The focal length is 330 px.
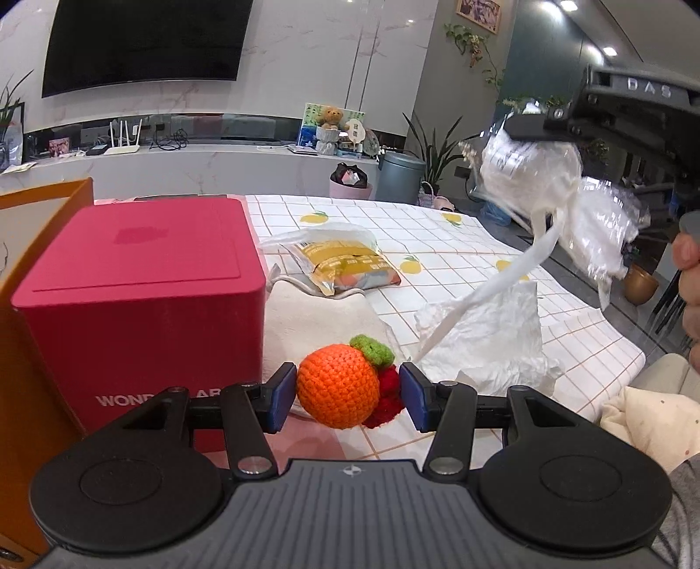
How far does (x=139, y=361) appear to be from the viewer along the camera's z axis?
0.376ft

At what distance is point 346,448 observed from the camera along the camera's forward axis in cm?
19.4

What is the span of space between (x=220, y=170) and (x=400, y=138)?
1215 millimetres

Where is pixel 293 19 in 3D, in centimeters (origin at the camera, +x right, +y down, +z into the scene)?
(-33.5, -154.2, 133.8)

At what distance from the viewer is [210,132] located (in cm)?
157.5

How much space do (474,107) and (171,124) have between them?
209.3 cm

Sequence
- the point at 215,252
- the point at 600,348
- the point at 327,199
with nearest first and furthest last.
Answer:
the point at 215,252, the point at 600,348, the point at 327,199

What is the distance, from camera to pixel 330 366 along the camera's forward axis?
0.444ft

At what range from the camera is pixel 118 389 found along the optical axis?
11.7 centimetres

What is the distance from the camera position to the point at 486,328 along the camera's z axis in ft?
0.871

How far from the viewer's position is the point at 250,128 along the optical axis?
1.659m

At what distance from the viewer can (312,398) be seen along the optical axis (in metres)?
0.133

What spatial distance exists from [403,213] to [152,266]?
0.568 meters

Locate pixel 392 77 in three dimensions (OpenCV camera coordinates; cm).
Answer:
(25.4, -137.7, 175.5)

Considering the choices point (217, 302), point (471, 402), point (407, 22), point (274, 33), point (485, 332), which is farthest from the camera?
point (407, 22)

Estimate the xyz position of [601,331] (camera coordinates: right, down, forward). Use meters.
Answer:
(0.395, 0.062, 0.404)

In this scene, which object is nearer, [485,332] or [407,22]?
[485,332]

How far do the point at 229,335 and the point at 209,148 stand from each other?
1682 mm

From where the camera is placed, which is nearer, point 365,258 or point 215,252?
point 215,252

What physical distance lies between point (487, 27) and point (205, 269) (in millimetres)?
2762

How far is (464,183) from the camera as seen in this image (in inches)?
96.28

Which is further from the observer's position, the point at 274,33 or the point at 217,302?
the point at 274,33

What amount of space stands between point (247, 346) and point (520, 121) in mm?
176
